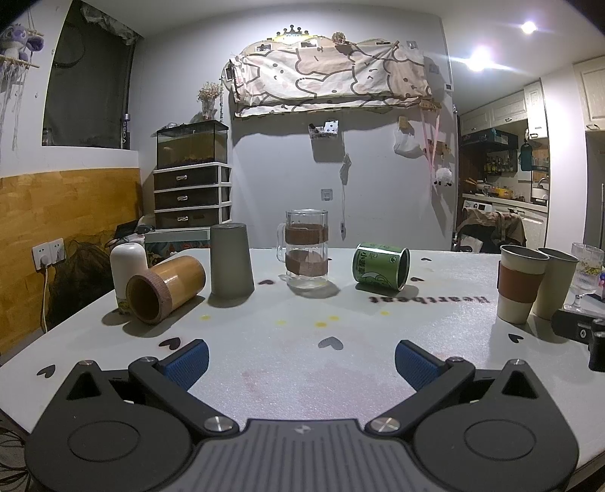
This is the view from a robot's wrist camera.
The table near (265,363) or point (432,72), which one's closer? The table near (265,363) is nearer.
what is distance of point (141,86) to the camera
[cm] About 115.2 centimeters from the camera.
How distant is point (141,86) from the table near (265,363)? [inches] About 67.1 inches apart.
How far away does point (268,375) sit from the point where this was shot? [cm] The depth is 26.3 centimeters.
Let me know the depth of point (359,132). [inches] Roughly 46.6 inches from the viewpoint.
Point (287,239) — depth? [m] Depth: 0.478 meters.
